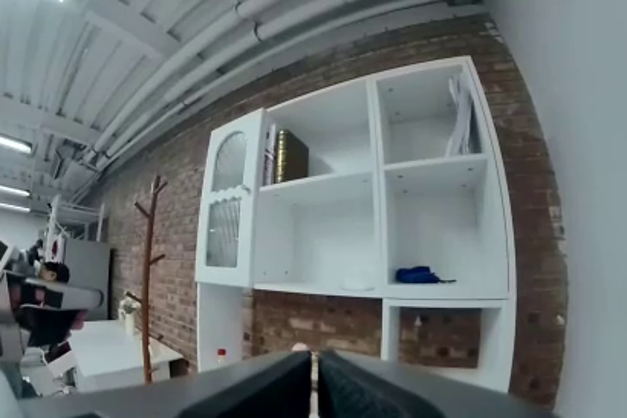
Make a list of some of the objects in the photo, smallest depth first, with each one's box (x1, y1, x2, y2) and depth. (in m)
blue cloth: [395, 266, 454, 283]; 0.552 m
white shelf cabinet: [196, 58, 515, 390]; 0.555 m
dark book: [275, 130, 309, 184]; 0.816 m
wooden coat rack: [127, 175, 168, 384]; 0.963 m

